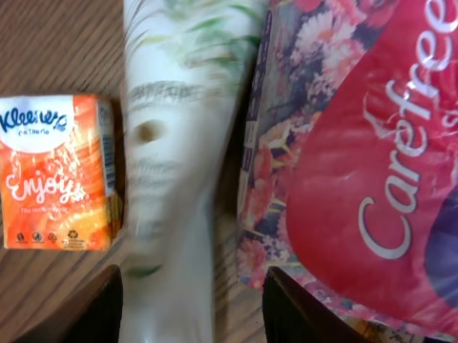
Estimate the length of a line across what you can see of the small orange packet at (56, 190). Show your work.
Real size ≈ 7.2 cm
Edge pixels: (48, 96), (62, 248)
Size in pixels = √((62 − 48)² + (248 − 96)²) = 153 px
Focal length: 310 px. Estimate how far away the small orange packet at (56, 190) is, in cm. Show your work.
Depth = focal length × real size / size in pixels = 310 × 7.2 / 153 = 14.6 cm
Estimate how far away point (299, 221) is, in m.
0.10
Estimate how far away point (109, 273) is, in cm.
8.5
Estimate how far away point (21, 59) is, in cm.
16.3
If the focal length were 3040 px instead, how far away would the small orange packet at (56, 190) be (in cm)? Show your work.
Depth = focal length × real size / size in pixels = 3040 × 7.2 / 153 = 143.1 cm
